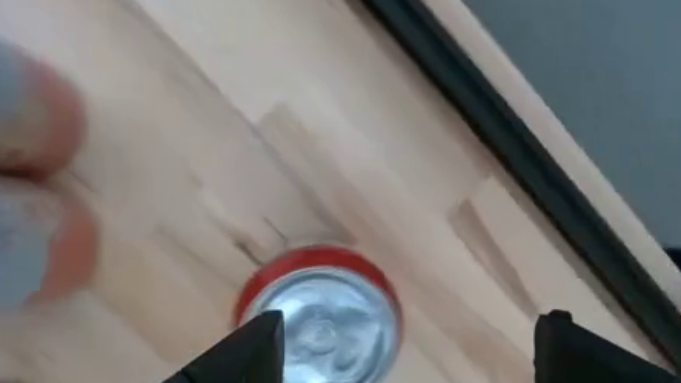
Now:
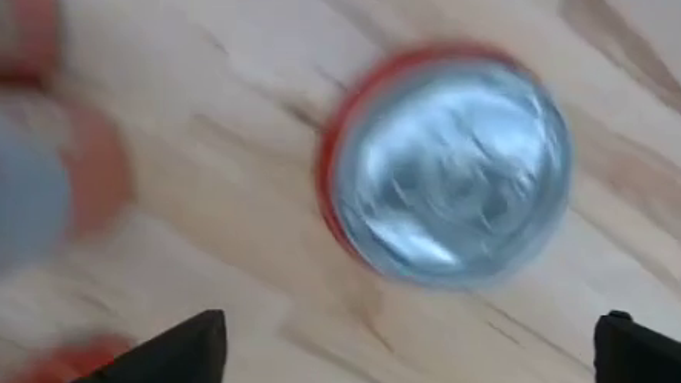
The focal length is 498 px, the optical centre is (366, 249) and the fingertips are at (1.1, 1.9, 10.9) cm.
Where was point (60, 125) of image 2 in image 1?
[53, 214]
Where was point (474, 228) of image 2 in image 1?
[330, 372]
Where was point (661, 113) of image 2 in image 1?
[509, 306]
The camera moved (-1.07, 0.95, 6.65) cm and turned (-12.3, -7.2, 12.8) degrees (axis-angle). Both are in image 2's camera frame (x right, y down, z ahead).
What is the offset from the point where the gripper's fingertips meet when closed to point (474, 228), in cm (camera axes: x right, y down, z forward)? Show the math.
In image 1: (330, 372)
Lens distortion: small
Corrected for the turn = (330, 372) rotated by (12.3, 7.2, -12.8) degrees = (408, 261)
Parallax in x = 408 - 474 = -66 px
Pixels from centre = 408 - 366 = 42 px
Depth = (focal length · move right - pixels from centre · move ahead) / parallax = (498 · (-1.07) - 42 · 6.65) / (-66) = (-532.86 - 279.3) / (-66) = -812.16 / (-66) = 12.3 cm
Right of the camera = (x - centre x) · depth / focal length = (474 - 366) · 12.3 / 498 = 2.7 cm
Down from the camera = (y - centre y) · depth / focal length = (228 - 249) · 12.3 / 498 = -0.5 cm
Offset = (right, down, depth) - fingertips = (2.7, -0.5, 12.3) - (1.1, 1.9, 10.9) = (1.6, -2.4, 1.4) cm
Is that point where the fingertips would close? no
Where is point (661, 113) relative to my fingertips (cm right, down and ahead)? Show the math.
In image 1: (509, 306)
Lens distortion: small
Corrected for the turn = (509, 306) rotated by (12.3, 7.2, -12.8) degrees = (578, 157)
Parallax in x = 578 - 661 = -83 px
Pixels from centre = 578 - 366 = 212 px
Depth = (focal length · move right - pixels from centre · move ahead) / parallax = (498 · (-1.07) - 212 · 6.65) / (-83) = (-532.86 - 1409.8) / (-83) = -1942.66 / (-83) = 23.4 cm
Right of the camera ≈ 14.1 cm
Down from the camera ≈ -6.5 cm
Offset = (right, down, depth) - fingertips = (14.1, -6.5, 23.4) - (1.1, 1.9, 10.9) = (13.0, -8.4, 12.5) cm
Is that point where the fingertips would close? no
